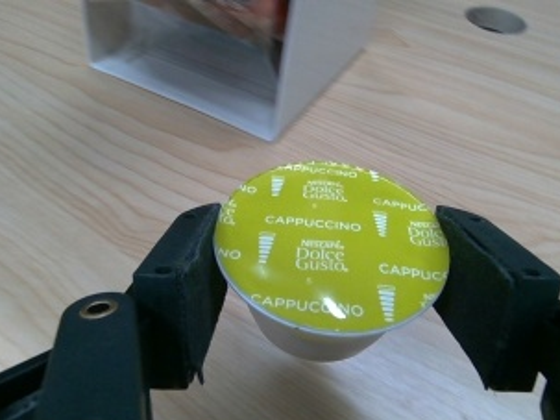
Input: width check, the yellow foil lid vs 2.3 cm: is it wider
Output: yes
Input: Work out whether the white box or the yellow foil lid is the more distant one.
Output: It would be the white box.
